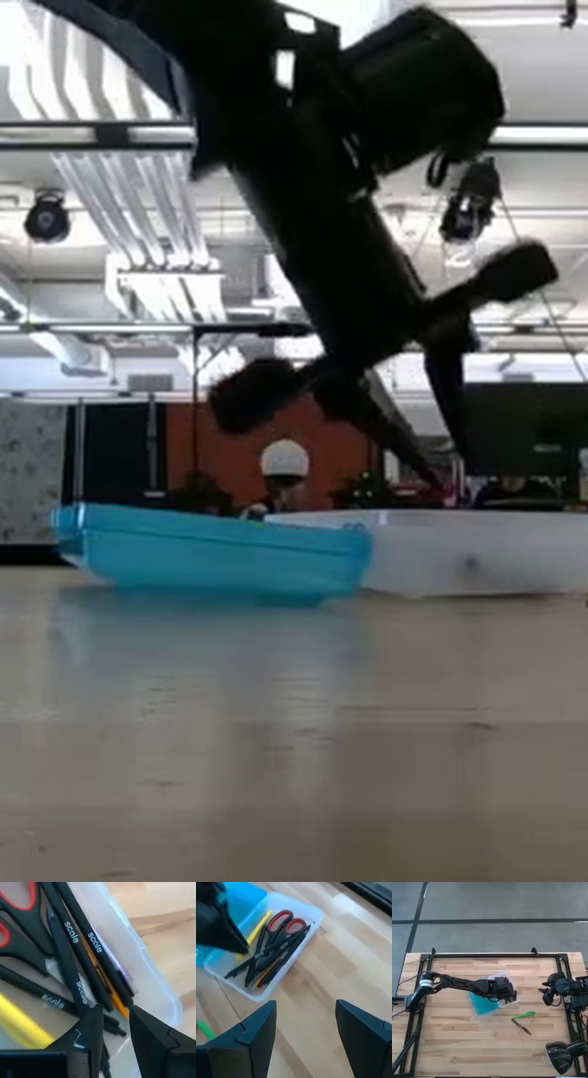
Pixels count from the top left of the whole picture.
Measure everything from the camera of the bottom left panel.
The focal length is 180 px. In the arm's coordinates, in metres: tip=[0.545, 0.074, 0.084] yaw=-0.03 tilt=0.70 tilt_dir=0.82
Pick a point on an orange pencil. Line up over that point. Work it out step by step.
Orange pencil: pixel (117, 1000)
Going straight down, the gripper lands at: (80, 1012)
Error right in the picture ~ 0.030 m
Error up in the picture ~ 0.010 m
Picture right, in the arm's axes = (cos(yaw), sin(yaw)) = (cos(-0.03), sin(-0.03)) = (1.000, -0.030)
Picture up, in the arm's axes = (-sin(yaw), cos(yaw)) = (0.030, 1.000)
Move = error right * picture right + error up * picture up = 0.030 * (1.000, -0.030) + 0.010 * (0.030, 1.000) = (0.030, 0.009) m
New position = tip + move = (0.545, 0.074) + (0.030, 0.009) = (0.575, 0.083) m
Distance to move = sqrt(0.030**2 + 0.009**2) = 0.031 m
Lined up already (within 0.02 m)? 0.031 >= 0.02, so no
